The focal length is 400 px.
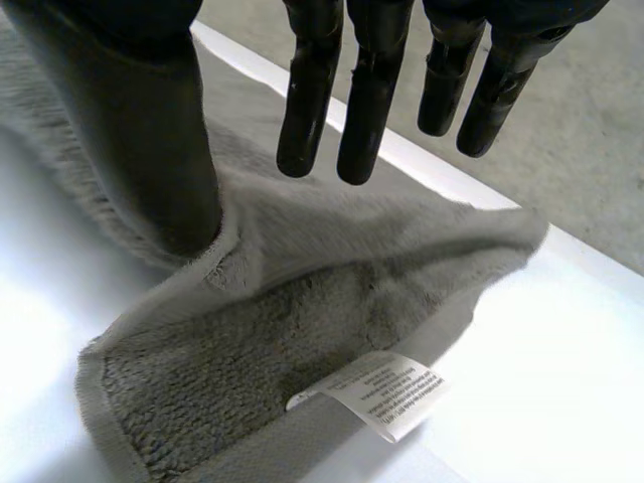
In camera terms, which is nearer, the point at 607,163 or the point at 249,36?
the point at 607,163

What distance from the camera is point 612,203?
0.553 metres

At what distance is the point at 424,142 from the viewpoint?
25.72 inches

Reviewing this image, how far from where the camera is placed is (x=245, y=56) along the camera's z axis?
27.82 inches

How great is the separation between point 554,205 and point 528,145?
98 mm

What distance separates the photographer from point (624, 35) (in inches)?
19.67

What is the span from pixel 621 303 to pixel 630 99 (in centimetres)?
29.7

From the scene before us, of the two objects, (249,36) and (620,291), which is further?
(249,36)

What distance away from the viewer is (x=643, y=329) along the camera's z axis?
35.1cm

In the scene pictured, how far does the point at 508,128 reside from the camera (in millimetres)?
589

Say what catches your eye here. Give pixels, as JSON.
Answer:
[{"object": "white label", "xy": [376, 391]}]

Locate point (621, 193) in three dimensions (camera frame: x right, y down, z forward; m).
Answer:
(0.421, -0.062, 0.545)

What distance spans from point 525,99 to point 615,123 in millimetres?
117

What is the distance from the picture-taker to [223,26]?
78.1 cm

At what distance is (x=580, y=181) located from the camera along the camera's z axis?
56.4 centimetres

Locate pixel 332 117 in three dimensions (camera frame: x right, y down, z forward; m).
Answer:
(0.021, -0.177, 0.581)

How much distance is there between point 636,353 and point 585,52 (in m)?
0.414

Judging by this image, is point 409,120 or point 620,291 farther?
point 409,120
